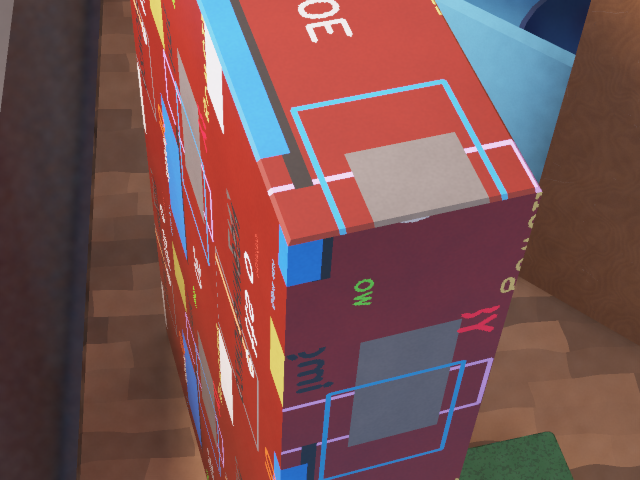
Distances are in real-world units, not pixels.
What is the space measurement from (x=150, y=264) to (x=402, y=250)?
368 mm

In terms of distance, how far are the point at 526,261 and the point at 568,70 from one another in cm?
11.4

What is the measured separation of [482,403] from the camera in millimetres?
541

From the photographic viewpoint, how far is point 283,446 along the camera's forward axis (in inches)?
10.96

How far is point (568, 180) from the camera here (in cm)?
52.0

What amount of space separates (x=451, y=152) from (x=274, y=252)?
41 mm

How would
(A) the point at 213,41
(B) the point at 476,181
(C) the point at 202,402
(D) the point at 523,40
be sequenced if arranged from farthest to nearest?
(D) the point at 523,40
(C) the point at 202,402
(A) the point at 213,41
(B) the point at 476,181

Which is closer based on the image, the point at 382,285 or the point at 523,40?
the point at 382,285

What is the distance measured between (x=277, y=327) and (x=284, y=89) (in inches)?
2.00

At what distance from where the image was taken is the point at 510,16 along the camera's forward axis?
696mm

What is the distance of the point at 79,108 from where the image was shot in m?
0.66

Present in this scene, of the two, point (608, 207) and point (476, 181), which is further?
point (608, 207)

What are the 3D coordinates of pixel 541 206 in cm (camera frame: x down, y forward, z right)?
(-1.6, 54.2, 10.4)

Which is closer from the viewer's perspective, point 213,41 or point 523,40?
point 213,41

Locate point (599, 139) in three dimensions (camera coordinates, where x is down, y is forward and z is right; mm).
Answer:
(-43, 493, 119)

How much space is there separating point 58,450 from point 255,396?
25.0 centimetres

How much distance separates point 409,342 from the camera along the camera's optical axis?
0.26m

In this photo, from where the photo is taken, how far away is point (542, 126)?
20.78 inches

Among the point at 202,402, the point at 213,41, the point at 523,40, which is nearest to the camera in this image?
the point at 213,41

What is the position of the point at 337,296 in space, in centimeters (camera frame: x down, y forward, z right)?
(1.2, 23.6, 0.4)

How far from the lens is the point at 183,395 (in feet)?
1.76

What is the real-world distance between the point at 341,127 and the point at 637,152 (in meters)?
0.28

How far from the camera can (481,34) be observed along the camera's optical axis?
1.690ft
